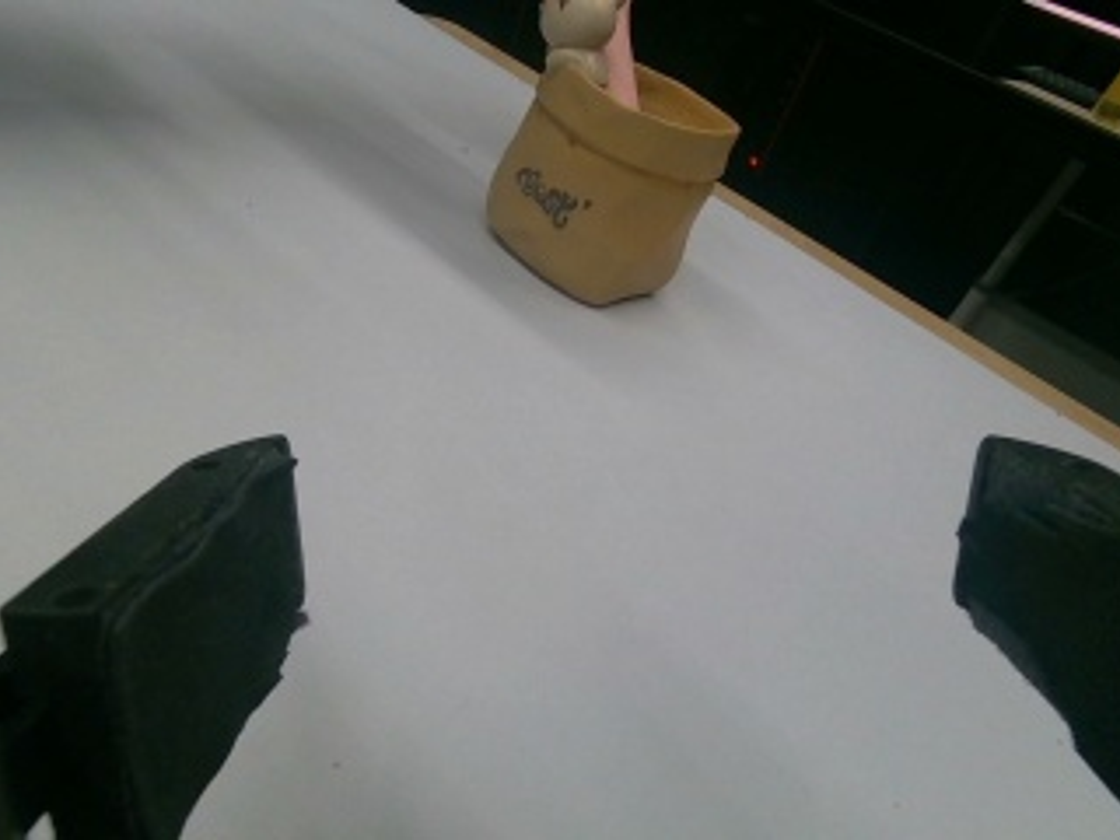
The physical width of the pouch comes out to 7.6 cm.
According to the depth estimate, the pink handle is 28.6 cm from the camera.
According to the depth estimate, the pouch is 27.6 cm from the camera.
